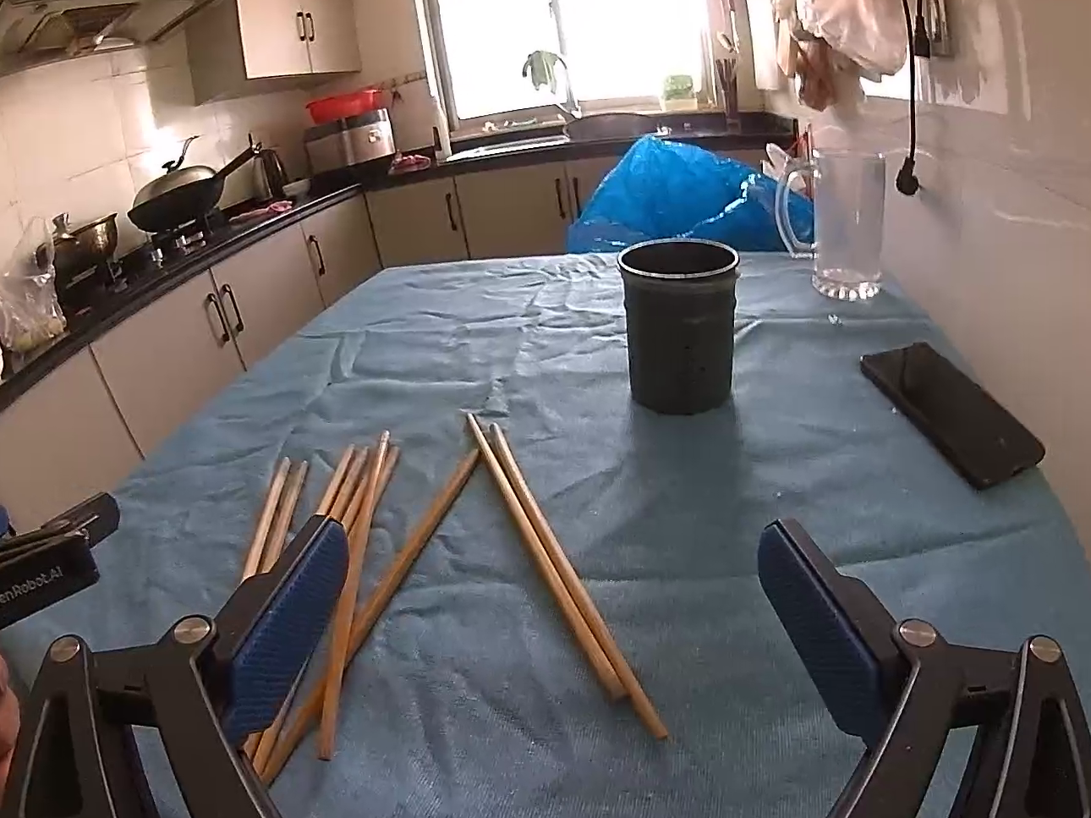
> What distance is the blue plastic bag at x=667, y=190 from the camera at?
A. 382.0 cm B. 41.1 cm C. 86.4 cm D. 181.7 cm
C
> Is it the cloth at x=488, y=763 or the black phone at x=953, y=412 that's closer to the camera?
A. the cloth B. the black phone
A
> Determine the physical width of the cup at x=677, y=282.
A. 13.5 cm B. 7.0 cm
B
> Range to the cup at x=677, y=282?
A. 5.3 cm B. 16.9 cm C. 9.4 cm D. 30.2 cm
D
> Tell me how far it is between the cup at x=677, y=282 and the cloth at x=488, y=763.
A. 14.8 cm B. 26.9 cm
B
